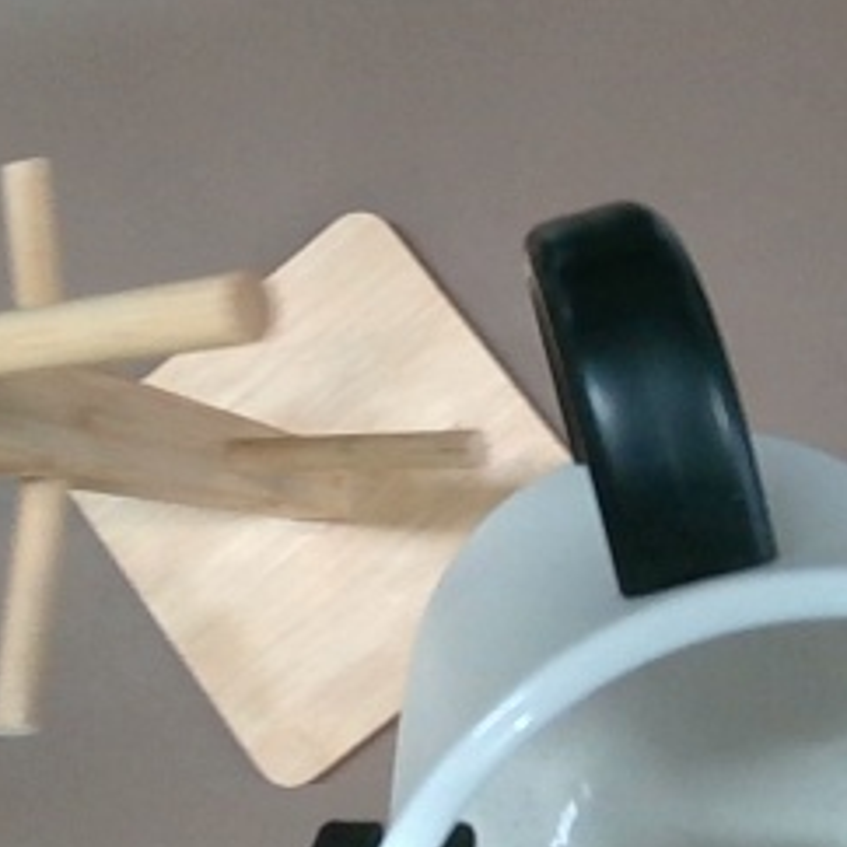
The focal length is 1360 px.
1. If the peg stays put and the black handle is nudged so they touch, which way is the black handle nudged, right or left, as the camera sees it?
Left.
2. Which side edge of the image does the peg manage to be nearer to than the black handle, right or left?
Left.
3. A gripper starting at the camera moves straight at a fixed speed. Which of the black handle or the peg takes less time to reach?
The black handle.
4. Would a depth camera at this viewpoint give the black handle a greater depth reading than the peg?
No.
